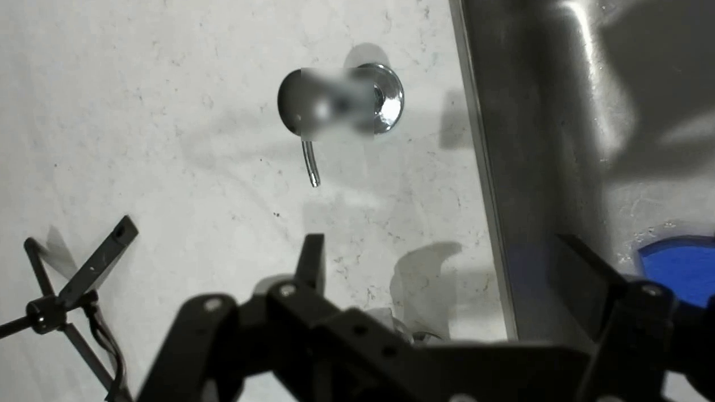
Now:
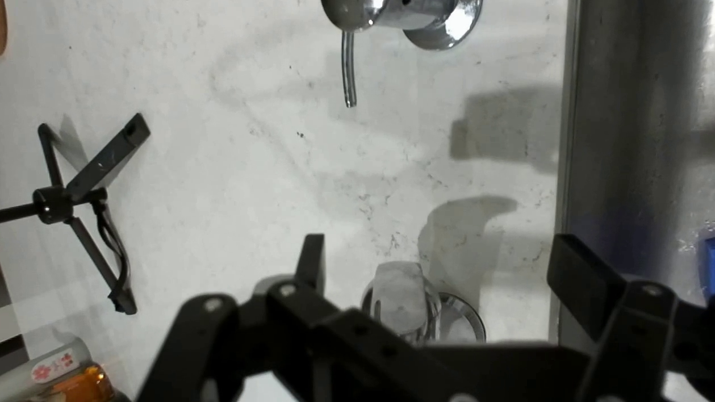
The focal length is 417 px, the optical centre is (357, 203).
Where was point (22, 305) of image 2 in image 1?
out of view
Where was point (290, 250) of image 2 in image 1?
hidden
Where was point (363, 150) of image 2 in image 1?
[332, 220]
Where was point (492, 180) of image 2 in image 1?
[439, 229]
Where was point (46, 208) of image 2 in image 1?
[41, 318]
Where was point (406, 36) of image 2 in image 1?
[351, 127]
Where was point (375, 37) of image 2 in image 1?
[326, 132]
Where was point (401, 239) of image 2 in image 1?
[376, 291]
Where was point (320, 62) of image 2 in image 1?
[285, 153]
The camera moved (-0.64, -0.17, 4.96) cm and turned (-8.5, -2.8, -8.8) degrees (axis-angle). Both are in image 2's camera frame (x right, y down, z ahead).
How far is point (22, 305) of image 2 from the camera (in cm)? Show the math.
Same point in image 1: out of view, so can't triangulate
Depth by eye ≈ 103.4 cm
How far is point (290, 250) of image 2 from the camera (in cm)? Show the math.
Same point in image 1: hidden, so can't triangulate
Depth by eye ≈ 36.0 cm
